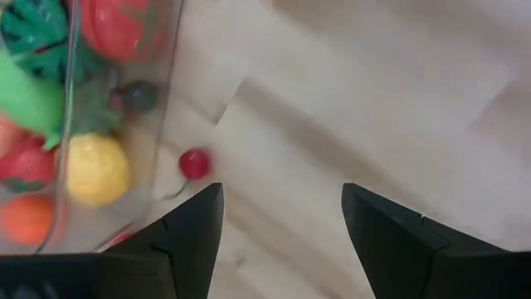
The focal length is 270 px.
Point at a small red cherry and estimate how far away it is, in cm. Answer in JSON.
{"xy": [193, 163], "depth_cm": 19.3}
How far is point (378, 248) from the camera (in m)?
0.081
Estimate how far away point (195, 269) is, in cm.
7.2
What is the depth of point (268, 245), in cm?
20.1
